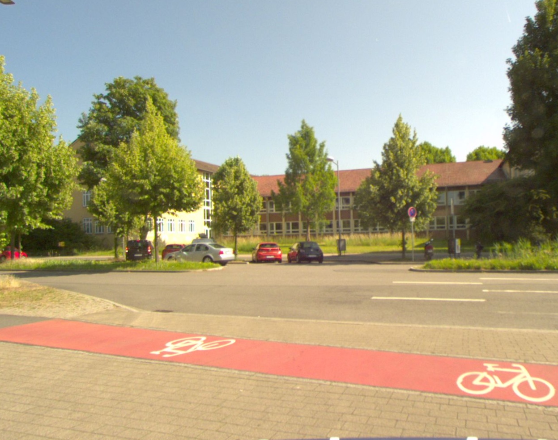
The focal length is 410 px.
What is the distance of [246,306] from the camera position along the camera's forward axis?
11.4m

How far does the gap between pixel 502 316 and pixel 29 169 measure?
50.2ft

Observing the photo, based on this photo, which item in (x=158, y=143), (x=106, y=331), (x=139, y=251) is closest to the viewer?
(x=106, y=331)

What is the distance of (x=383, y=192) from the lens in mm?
23327

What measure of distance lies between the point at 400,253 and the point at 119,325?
78.1 feet

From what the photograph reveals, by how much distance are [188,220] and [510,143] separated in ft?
156

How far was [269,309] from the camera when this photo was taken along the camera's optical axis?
10.7m

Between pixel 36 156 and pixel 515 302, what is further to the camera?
pixel 36 156

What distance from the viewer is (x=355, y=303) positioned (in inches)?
411

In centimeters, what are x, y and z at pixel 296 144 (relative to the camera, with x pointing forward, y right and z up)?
(4613, 236, 842)

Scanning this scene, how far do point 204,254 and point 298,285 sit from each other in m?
10.9

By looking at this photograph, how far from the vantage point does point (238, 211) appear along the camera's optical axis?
28633 mm

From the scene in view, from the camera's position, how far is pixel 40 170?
1508cm

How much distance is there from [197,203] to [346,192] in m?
42.7

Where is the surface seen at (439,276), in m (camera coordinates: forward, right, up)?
(14.49, 6.11, -2.13)

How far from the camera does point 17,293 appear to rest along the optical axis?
50.0 ft

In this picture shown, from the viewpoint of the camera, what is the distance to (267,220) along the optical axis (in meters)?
67.9

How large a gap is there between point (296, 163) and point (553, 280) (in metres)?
35.7

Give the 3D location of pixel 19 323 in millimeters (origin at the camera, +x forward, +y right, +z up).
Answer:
(10169, -5782, -2387)

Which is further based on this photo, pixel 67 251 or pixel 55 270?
pixel 67 251

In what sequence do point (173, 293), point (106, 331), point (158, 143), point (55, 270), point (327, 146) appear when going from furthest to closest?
point (327, 146) > point (55, 270) > point (158, 143) > point (173, 293) > point (106, 331)

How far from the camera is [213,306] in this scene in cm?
1150

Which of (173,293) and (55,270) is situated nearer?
(173,293)
